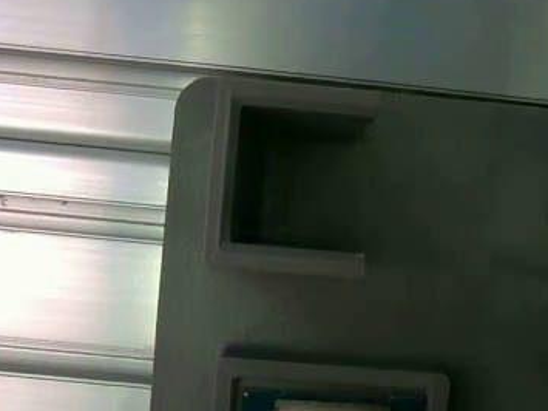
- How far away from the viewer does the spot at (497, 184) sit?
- About 16.2 cm.
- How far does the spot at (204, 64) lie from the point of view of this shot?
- About 16.9 cm.
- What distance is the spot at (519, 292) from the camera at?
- About 16.1 cm.
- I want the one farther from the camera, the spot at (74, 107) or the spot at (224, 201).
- The spot at (74, 107).
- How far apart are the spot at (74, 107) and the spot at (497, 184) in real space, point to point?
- About 11.6 cm.
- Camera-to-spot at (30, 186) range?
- About 16.9 cm.
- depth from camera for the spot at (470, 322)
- About 16.1 cm.
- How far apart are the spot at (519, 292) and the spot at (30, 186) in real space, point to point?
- About 13.6 cm.
